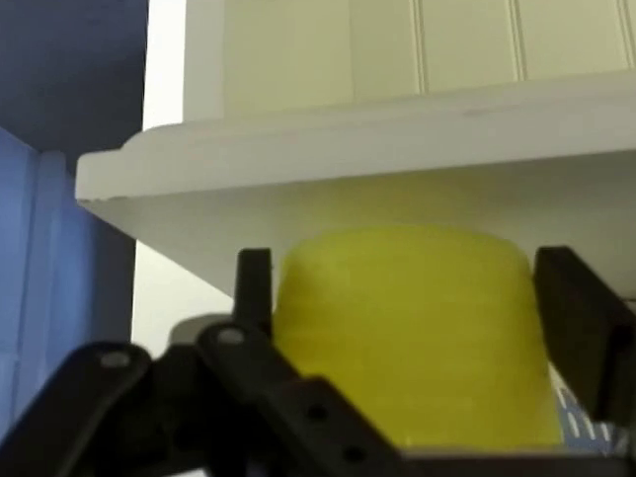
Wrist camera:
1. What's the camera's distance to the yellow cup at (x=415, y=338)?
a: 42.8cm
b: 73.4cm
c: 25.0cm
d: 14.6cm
d
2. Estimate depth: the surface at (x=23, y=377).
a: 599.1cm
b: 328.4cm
b
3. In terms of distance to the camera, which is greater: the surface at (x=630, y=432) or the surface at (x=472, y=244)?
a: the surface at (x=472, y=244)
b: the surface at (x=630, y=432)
a
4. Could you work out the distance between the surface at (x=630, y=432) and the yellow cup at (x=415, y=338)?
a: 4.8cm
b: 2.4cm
a
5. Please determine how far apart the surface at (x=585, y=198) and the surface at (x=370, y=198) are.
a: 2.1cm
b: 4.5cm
b
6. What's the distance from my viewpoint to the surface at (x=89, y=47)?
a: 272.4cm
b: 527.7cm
a
